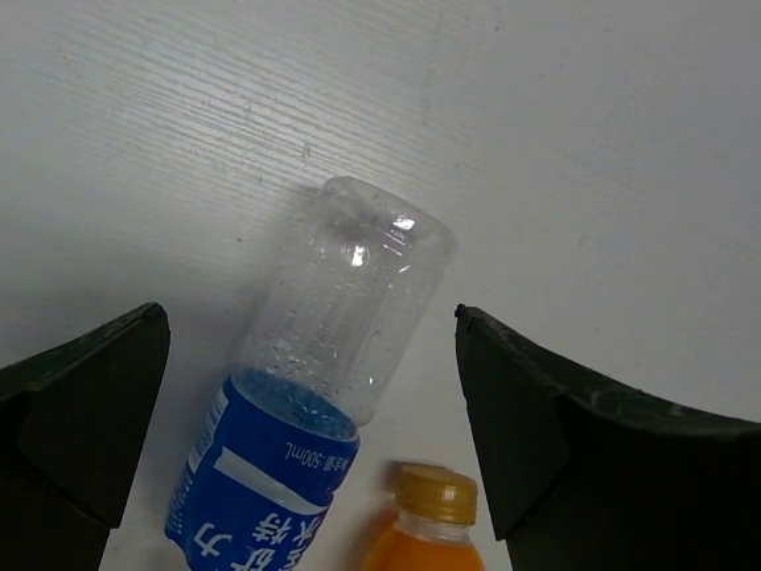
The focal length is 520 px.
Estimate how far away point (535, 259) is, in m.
0.285
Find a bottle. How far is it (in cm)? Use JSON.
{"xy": [321, 349], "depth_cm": 25.6}
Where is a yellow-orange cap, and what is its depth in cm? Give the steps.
Pixel: (434, 492)
Endpoints: (397, 487), (475, 500)
Size in the image = sqrt((475 - 397)^2 + (500 - 487)^2) = 79 px
Real size ≈ 3.8 cm
Distance = focal length * real size / size in the image = 520 * 3.8 / 79 = 25.0 cm
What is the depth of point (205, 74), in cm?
22.7
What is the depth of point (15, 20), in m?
0.205
